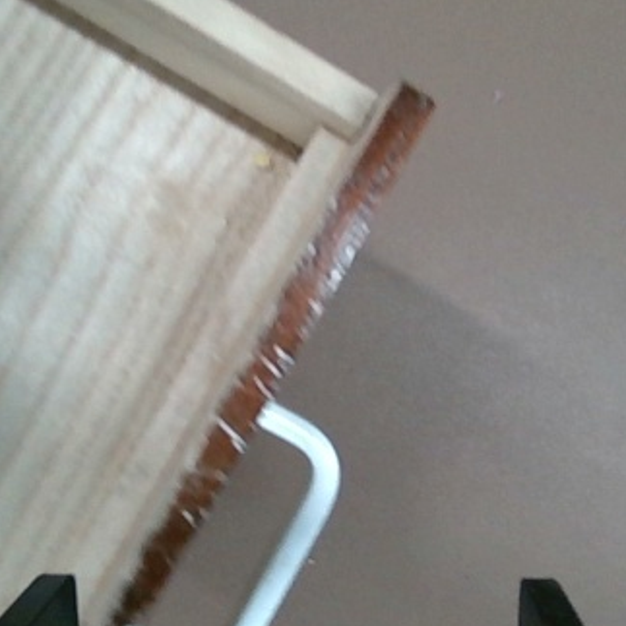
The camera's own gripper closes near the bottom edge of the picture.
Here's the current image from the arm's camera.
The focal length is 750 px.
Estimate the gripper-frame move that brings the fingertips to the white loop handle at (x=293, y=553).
left: 1.4 cm, then down: 5.6 cm, then forward: 18.1 cm
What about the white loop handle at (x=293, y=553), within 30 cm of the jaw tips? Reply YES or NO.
YES
